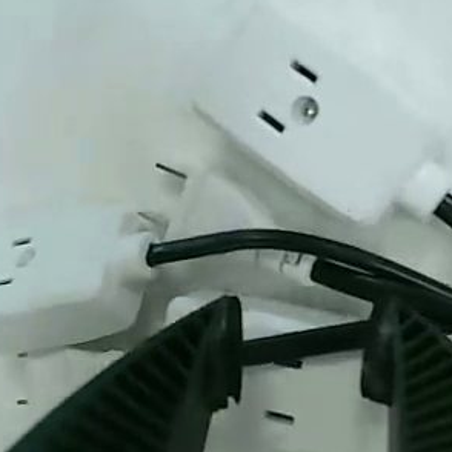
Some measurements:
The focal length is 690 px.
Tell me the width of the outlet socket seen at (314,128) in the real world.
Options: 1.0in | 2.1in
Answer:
1.0in
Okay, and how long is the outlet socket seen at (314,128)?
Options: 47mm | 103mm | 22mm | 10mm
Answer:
47mm
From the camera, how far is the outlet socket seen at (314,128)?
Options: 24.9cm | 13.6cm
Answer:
13.6cm
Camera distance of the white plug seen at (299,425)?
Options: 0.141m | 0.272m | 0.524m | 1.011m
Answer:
0.141m
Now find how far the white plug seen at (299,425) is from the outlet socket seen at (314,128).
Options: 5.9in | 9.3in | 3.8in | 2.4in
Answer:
2.4in
